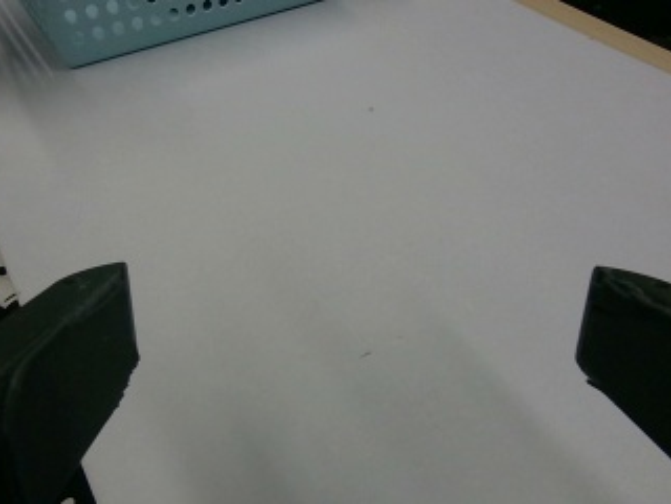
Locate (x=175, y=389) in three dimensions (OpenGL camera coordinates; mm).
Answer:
(-68, -58, -189)

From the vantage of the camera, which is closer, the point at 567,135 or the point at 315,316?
the point at 315,316

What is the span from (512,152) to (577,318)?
130mm

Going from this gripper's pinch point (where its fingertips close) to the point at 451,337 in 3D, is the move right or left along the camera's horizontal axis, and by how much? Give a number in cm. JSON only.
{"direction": "right", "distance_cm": 5.1}

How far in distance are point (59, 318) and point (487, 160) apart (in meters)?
0.286

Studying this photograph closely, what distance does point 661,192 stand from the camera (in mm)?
297

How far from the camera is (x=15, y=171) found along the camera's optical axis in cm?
26.3

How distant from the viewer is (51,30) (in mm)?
308

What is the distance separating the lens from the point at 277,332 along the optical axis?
211mm

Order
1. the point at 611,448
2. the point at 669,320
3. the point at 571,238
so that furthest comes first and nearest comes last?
the point at 571,238, the point at 611,448, the point at 669,320

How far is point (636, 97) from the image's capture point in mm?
371

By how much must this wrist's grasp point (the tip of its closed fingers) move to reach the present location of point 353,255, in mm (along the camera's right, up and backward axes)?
(5, 5, -131)

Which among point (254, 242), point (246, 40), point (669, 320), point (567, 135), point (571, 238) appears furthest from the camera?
point (246, 40)

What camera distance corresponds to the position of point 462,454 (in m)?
0.183

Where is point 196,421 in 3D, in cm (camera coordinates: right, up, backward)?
(-5.6, -6.8, -18.2)

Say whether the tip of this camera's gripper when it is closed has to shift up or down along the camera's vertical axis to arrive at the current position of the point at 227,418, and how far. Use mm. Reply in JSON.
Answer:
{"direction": "down", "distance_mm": 61}

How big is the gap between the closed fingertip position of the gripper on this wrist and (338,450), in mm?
98

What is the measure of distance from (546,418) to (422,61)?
298mm

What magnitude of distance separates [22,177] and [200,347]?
0.535ft

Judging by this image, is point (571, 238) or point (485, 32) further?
point (485, 32)

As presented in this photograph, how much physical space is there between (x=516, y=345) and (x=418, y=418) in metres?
0.062

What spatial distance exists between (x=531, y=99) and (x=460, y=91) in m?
0.055

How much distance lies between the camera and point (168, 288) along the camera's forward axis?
0.220 meters

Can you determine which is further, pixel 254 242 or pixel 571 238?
pixel 571 238

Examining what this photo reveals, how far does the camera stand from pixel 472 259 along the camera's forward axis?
24.9cm

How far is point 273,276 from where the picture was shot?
23.1 centimetres

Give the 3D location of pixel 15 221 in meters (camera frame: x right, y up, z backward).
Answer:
(-0.174, 0.017, -0.239)
